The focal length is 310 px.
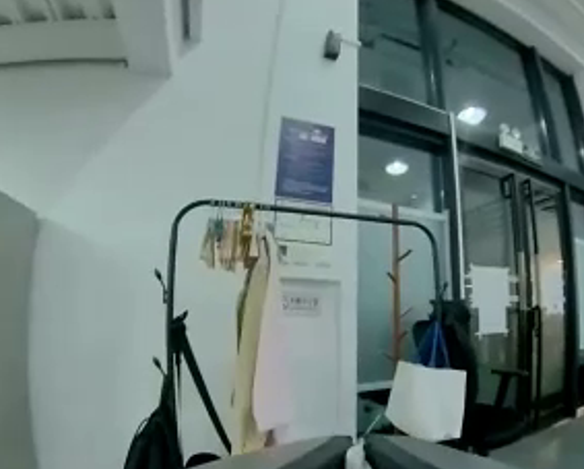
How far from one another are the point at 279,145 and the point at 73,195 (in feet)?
3.358

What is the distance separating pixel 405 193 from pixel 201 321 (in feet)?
5.654

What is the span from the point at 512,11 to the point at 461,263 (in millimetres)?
3325

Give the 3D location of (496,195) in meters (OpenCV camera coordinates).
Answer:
(1.817, -0.410, 2.465)

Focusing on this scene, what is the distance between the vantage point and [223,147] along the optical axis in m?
1.591

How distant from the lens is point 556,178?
262.7 centimetres

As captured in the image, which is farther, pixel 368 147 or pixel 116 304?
pixel 368 147

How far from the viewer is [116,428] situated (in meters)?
1.177

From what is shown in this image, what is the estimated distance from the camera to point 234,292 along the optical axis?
142.5cm

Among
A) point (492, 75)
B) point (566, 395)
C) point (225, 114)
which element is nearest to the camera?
point (225, 114)

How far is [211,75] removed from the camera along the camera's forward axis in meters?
1.677

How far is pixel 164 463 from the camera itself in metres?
0.817

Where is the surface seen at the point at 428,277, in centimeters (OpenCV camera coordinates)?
(97.5, 29.9, 209.1)

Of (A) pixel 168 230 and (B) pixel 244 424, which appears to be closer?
(B) pixel 244 424

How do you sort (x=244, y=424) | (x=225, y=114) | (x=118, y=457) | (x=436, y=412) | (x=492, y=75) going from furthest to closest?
(x=492, y=75)
(x=225, y=114)
(x=118, y=457)
(x=436, y=412)
(x=244, y=424)

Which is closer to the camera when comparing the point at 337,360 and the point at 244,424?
the point at 244,424

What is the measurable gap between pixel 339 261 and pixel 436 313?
0.564 metres

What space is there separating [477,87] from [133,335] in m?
3.727

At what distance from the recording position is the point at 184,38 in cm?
169.0

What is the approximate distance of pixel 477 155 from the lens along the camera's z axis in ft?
8.013

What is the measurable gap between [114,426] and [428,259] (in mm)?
2141

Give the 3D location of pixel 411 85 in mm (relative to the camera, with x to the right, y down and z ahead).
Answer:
(1047, -1408, 2668)

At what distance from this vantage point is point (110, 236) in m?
1.381
